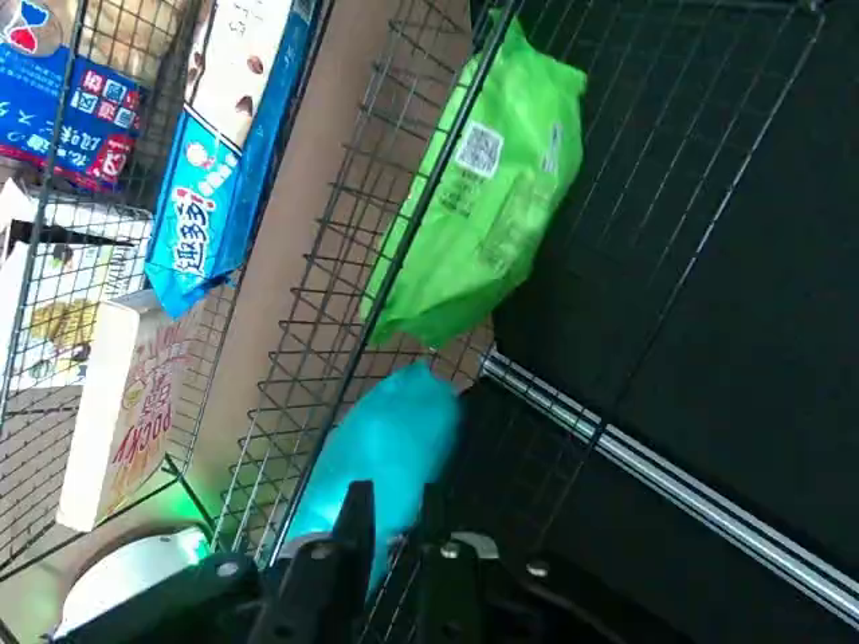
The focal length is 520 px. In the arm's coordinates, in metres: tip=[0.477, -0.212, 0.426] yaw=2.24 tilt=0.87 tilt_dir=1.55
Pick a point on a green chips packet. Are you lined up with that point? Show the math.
Green chips packet: at (489, 200)
Going straight down, the gripper lands at: (144, 247)
Offset right in the image ≈ 0.075 m
Offset up in the image ≈ 0.063 m
Image right, in the arm's axes = (cos(yaw), sin(yaw)) = (cos(2.24), sin(2.24)) = (-0.620, 0.784)
Image up, in the arm's axes = (-sin(yaw), cos(yaw)) = (-0.784, -0.620)
Move = offset right × image right + offset up × image up = 0.075 × (-0.620, 0.784) + 0.063 × (-0.784, -0.620) = (-0.096, 0.020) m
New position = tip + move = (0.477, -0.212) + (-0.096, 0.020) = (0.381, -0.192) m
Length of the move = √((-0.096)² + 0.020²) = 0.098 m
Lined up (within 0.02 m)? 0.098 ≥ 0.02, so no
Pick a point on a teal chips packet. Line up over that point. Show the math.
Teal chips packet: at (381, 451)
Going straight down, the gripper lands at: (144, 247)
Offset right in the image ≈ 0.027 m
Offset up in the image ≈ -0.040 m
Image right, in the arm's axes = (cos(yaw), sin(yaw)) = (cos(2.24), sin(2.24)) = (-0.620, 0.784)
Image up, in the arm's axes = (-sin(yaw), cos(yaw)) = (-0.784, -0.620)
Move = offset right × image right + offset up × image up = 0.027 × (-0.620, 0.784) + (-0.040) × (-0.784, -0.620) = (0.015, 0.046) m
New position = tip + move = (0.477, -0.212) + (0.015, 0.046) = (0.492, -0.166) m
Length of the move = √(0.015² + 0.046²) = 0.048 m
Lined up before moving (within 0.02 m)? 0.048 ≥ 0.02, so no
